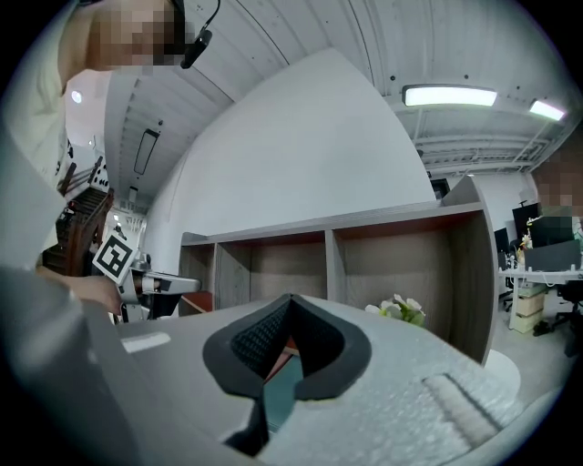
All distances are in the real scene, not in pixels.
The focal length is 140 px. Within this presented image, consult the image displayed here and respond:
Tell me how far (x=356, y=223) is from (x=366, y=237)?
0.115 m

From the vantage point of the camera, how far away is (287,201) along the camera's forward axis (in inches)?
17.16

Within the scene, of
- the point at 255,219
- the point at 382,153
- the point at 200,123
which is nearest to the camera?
the point at 382,153

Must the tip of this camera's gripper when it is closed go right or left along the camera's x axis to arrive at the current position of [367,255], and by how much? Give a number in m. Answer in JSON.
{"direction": "right", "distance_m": 0.179}

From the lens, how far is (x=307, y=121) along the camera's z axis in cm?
48.0

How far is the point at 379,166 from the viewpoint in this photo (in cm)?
31.3

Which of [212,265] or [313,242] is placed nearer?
[313,242]

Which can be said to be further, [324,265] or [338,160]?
[338,160]

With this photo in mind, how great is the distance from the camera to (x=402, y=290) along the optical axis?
231 millimetres

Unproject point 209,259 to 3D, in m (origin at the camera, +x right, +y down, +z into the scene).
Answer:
(-0.389, 0.143, 0.588)

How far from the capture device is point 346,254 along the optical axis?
1.013ft

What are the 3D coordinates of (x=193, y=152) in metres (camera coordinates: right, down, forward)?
(-1.185, -0.941, 1.334)

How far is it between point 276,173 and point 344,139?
26.5 centimetres

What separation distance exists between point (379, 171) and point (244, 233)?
1.567ft

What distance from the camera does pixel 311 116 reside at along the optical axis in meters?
0.477

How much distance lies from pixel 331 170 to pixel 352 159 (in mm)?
72

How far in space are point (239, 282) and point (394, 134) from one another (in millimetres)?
658

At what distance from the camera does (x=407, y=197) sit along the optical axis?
0.266 meters

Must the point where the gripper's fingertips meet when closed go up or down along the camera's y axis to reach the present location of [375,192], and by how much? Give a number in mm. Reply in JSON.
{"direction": "up", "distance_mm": 147}

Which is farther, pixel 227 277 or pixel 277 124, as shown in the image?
pixel 277 124

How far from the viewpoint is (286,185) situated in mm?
453

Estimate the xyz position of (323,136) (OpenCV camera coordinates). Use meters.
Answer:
(0.114, -0.326, 0.422)

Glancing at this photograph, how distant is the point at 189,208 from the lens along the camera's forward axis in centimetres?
89.5

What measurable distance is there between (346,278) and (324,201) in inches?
8.27

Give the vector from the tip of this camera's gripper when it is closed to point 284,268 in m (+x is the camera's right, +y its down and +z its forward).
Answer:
(-0.012, 0.057, 0.279)

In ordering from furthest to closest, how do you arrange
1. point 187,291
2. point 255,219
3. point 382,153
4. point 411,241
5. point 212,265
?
point 212,265
point 255,219
point 382,153
point 411,241
point 187,291

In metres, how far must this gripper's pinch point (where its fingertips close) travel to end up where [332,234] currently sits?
0.134
